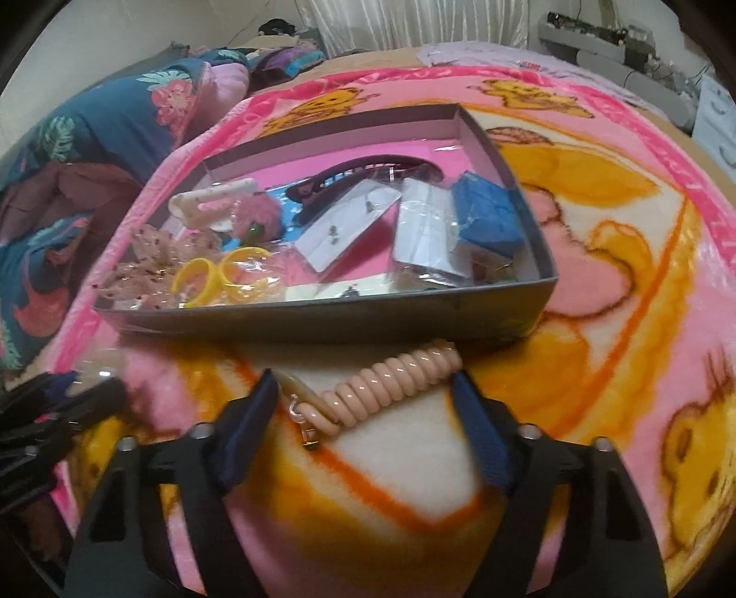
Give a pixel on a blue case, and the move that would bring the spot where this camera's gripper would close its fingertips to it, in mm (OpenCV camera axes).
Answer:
(489, 212), offset (56, -78, -12)

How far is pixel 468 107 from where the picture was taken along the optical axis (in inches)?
11.51

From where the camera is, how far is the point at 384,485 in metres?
0.089

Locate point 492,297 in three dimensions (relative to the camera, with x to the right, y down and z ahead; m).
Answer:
(0.044, -0.002, 0.091)

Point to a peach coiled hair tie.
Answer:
(390, 380)

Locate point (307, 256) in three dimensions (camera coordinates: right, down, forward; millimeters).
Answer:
(-33, -26, 159)

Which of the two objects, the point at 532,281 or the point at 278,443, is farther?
the point at 278,443

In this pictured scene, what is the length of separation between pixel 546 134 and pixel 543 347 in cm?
26.7

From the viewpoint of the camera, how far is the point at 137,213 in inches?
13.14

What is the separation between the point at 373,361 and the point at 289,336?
0.040 metres

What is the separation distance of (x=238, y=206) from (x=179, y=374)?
116 mm

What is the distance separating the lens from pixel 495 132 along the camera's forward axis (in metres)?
0.238

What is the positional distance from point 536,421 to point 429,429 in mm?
45

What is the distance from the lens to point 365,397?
3.94 inches

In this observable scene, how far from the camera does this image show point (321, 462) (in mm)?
99

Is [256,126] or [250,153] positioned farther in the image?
[256,126]

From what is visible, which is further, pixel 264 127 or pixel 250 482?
pixel 264 127

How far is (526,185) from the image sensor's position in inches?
7.03

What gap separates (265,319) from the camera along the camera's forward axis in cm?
11.2
